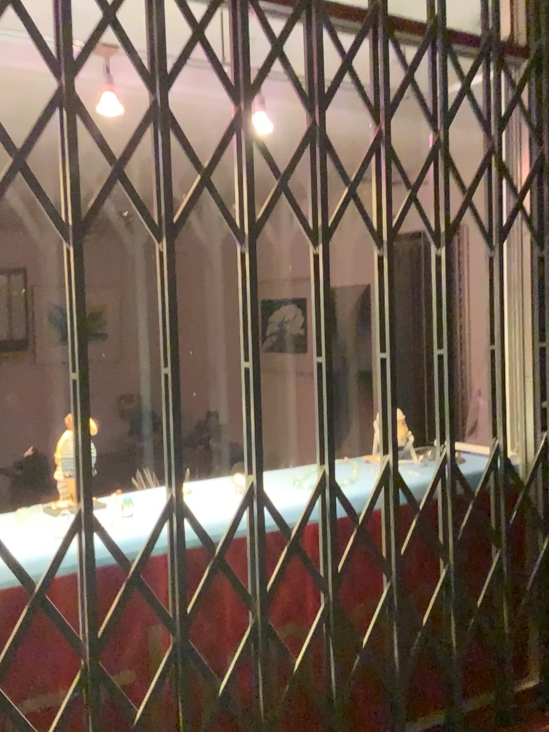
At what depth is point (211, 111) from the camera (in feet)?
7.64

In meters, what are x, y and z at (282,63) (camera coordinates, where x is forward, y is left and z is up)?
(1.47, -0.01, 0.56)

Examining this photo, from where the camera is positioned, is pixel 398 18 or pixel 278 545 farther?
pixel 398 18

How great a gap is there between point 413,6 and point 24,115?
95cm

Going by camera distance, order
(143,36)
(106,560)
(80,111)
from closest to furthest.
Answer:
1. (80,111)
2. (106,560)
3. (143,36)

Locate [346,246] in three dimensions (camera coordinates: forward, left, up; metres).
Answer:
(3.78, -0.34, 0.57)

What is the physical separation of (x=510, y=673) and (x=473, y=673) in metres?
0.12

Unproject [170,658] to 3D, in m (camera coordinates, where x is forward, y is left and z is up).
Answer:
(1.32, 0.17, -0.48)

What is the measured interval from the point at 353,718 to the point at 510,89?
138 centimetres

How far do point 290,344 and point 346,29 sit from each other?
2.57m

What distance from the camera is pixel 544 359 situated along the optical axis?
6.24ft

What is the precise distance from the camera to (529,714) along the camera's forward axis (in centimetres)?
178

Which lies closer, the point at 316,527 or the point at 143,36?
the point at 143,36

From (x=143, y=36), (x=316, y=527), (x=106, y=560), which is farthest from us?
(x=316, y=527)

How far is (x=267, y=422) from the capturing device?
420cm

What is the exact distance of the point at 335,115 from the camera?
2543 mm

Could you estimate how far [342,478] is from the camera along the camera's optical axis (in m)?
1.70

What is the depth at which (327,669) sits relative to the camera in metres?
1.55

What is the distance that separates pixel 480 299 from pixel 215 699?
1.95 m

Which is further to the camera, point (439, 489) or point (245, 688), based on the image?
point (439, 489)

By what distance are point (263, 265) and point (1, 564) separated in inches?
122

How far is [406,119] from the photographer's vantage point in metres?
2.54

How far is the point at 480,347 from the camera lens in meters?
2.96
